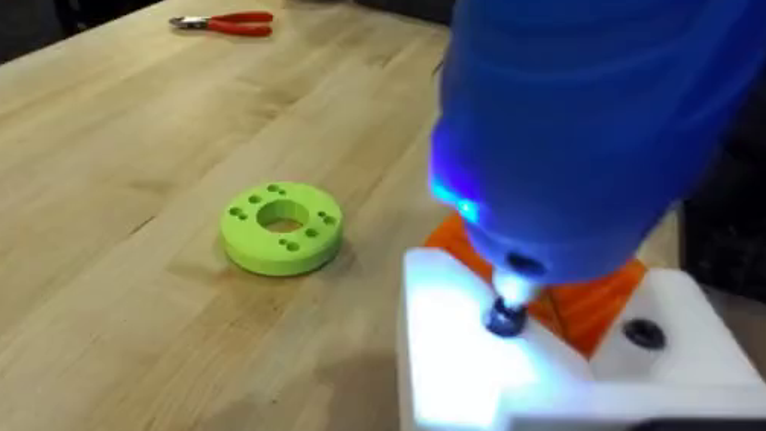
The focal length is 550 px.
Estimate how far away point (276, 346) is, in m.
0.33
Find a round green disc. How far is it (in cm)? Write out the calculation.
Position in the image: (282, 217)
Edge pixels: (220, 228), (340, 228)
Apparent size = 340 - 220 = 120 px
True size ≈ 8.4 cm
Distance = focal length * true size / apparent size = 550 * 8.4 / 120 = 38.5 cm
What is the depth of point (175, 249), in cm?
39.4
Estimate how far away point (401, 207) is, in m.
0.45
